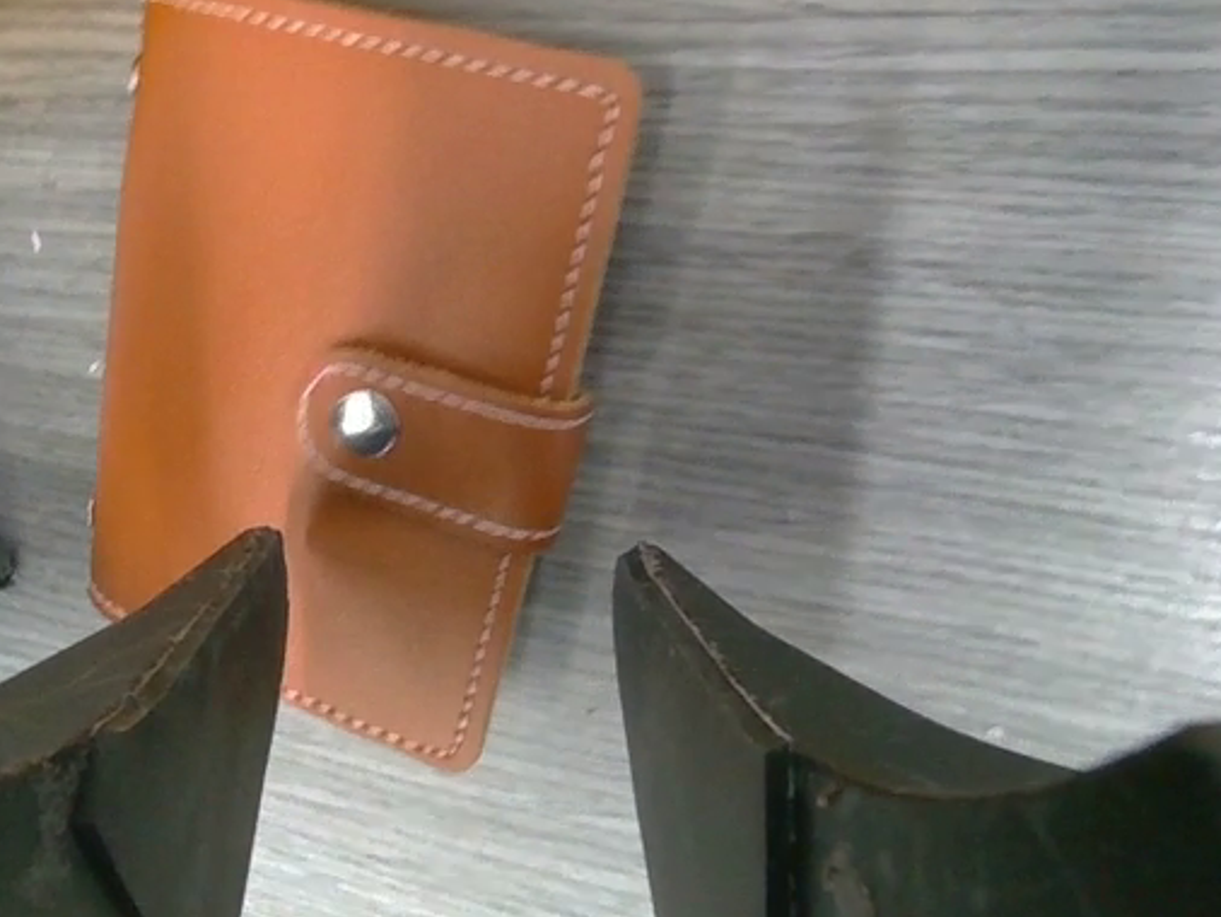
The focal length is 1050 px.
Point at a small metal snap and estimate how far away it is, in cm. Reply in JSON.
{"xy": [367, 421], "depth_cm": 14.4}
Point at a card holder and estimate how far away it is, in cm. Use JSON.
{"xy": [375, 179], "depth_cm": 14.1}
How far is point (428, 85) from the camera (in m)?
0.135
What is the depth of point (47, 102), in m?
0.179
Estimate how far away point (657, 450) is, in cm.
15.5
